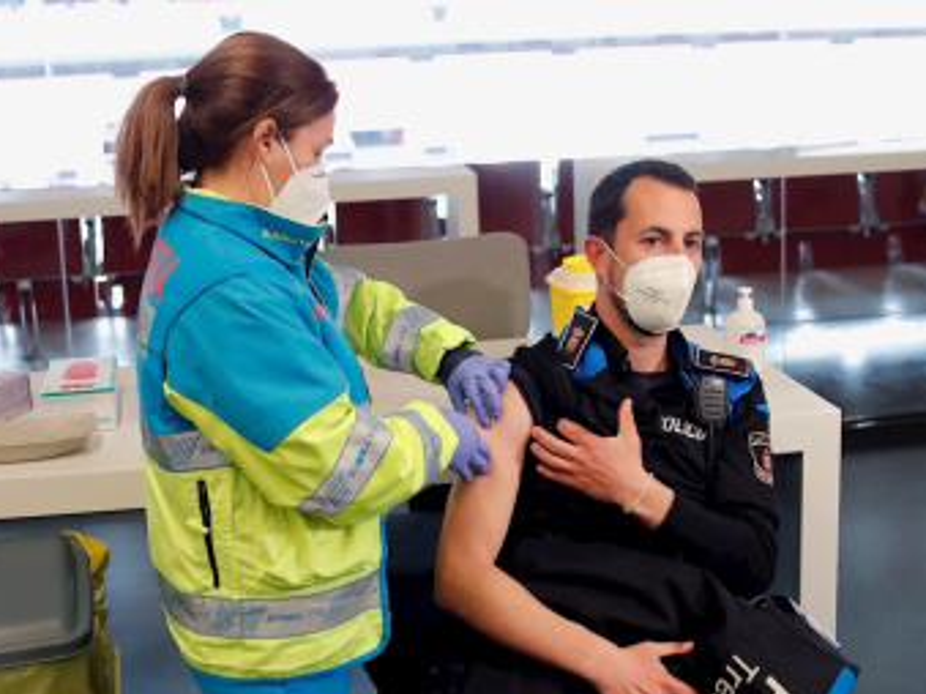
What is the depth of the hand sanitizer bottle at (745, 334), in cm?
287.3
